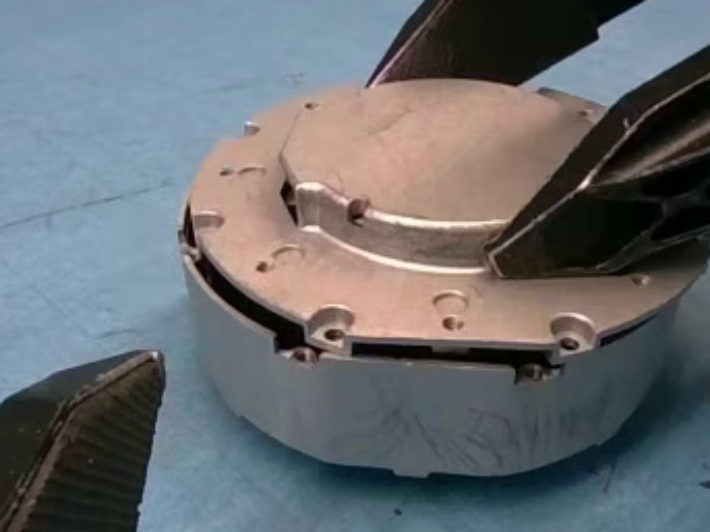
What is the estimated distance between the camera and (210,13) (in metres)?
0.340

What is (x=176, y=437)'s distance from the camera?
149 millimetres

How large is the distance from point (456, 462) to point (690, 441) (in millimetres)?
50

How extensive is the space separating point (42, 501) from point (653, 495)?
0.106m

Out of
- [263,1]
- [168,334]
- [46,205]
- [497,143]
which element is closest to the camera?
[497,143]

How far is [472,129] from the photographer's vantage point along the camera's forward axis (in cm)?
14.9

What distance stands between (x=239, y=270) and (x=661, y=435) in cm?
8.4

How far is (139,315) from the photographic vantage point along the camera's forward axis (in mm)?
178

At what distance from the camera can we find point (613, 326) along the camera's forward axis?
11.7cm

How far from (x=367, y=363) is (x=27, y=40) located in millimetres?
257

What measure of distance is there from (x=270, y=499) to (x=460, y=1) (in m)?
0.103

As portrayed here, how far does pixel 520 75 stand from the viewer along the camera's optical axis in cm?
17.5

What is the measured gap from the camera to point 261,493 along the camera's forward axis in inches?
5.42

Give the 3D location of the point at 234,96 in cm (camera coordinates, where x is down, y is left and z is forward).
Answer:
(-5.6, 4.0, 27.5)

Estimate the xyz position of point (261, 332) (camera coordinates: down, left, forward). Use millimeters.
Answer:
(10, 14, 124)

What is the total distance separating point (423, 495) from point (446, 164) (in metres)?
0.057

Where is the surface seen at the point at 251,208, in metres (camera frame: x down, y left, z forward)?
(-0.010, 0.018, 0.146)

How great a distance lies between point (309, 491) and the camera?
138mm

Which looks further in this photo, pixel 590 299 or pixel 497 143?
pixel 497 143

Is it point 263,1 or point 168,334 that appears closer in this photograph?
point 168,334

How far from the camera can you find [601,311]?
0.391 ft

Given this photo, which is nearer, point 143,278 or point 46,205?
point 143,278

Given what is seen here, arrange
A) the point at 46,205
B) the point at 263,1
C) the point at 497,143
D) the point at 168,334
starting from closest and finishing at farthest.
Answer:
the point at 497,143 → the point at 168,334 → the point at 46,205 → the point at 263,1
